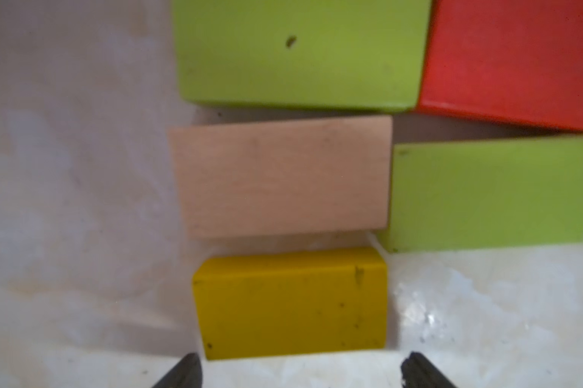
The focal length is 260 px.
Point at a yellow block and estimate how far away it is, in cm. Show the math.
Location: (290, 302)
Opposite edges: (196, 309), (387, 296)
Size in the image = √((387 - 196)² + (309 - 296)²) = 191 px
Real size ≈ 6.1 cm
Depth = focal length · real size / size in the image = 260 · 6.1 / 191 = 8.3 cm
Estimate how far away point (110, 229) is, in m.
0.09
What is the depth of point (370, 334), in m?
0.09
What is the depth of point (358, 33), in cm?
6.1
